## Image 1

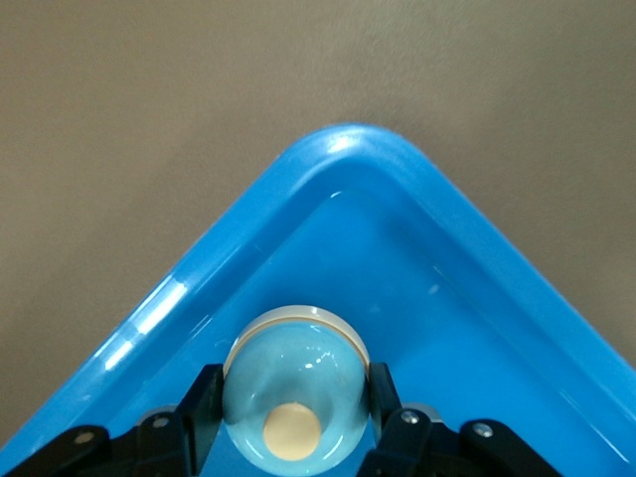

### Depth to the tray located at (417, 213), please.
About 154 mm.

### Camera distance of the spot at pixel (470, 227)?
About 149 mm.

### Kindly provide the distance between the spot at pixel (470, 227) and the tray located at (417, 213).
About 21 mm.

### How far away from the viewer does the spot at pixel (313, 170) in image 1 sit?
About 144 mm.

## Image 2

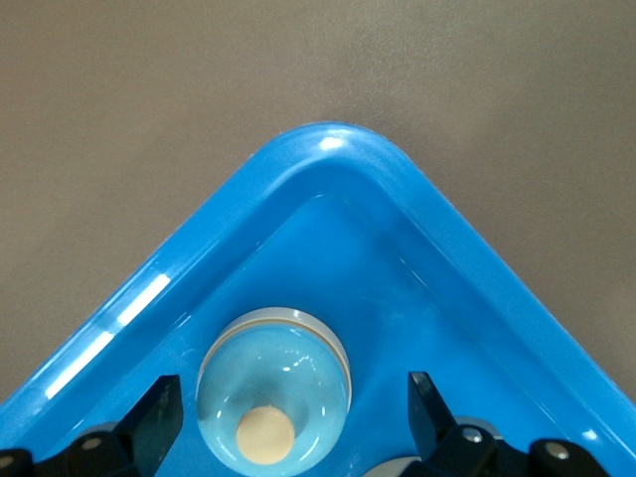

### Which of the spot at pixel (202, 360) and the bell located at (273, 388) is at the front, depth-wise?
The bell located at (273, 388).

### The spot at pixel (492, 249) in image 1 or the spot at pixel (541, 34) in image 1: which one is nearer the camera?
The spot at pixel (492, 249) in image 1.

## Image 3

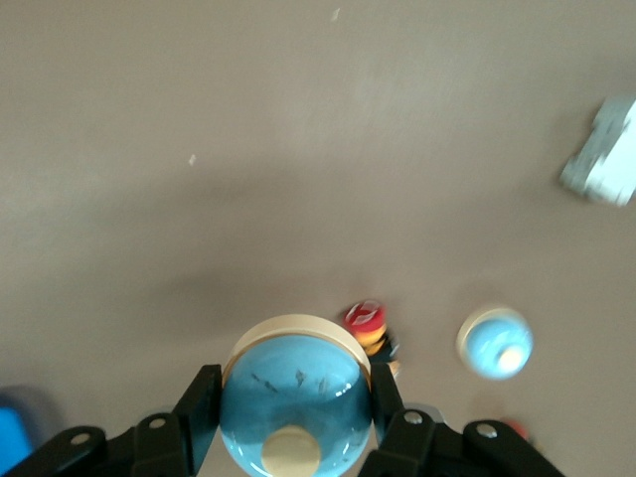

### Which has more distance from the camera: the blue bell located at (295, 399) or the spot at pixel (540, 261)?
The spot at pixel (540, 261).

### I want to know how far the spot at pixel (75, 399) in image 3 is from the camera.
About 382 mm.

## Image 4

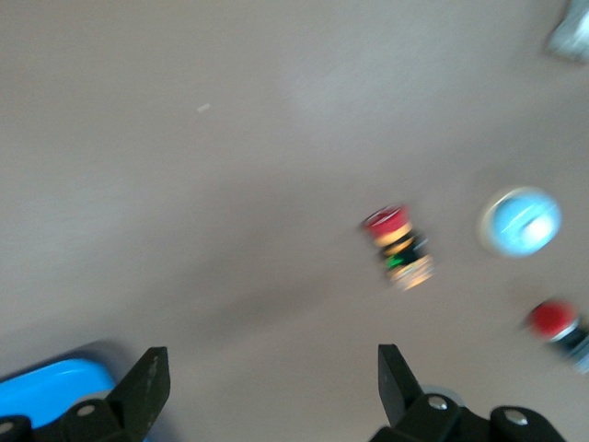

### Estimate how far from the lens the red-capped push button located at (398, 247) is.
About 347 mm.

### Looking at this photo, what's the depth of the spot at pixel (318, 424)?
About 421 mm.

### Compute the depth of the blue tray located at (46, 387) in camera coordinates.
About 405 mm.

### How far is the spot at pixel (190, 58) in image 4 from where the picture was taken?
About 335 mm.

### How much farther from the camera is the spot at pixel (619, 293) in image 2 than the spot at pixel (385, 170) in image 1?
26 mm.

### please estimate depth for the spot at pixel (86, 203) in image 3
About 337 mm.

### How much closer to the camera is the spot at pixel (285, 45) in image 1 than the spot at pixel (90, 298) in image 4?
214 mm.

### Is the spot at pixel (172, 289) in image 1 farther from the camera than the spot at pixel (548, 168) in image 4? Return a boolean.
False

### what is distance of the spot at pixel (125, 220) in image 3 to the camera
About 342 mm.

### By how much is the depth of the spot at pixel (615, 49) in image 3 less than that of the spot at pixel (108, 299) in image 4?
66 mm.

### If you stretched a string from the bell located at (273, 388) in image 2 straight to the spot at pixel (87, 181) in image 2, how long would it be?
About 119 mm.

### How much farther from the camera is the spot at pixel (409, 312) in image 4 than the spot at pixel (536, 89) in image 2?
224 mm.

